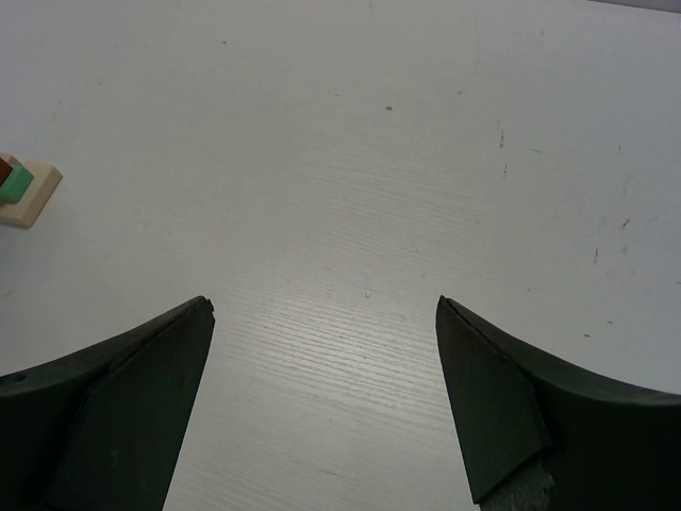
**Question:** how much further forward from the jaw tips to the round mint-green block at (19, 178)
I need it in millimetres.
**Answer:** 203 mm

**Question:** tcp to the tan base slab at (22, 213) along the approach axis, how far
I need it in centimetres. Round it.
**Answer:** 18 cm

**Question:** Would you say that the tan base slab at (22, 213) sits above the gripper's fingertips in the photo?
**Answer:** yes

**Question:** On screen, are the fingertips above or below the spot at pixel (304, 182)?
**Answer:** below

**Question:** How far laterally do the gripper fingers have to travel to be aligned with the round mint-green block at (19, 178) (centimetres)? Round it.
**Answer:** left 28 cm

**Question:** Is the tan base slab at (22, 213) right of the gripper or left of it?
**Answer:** left

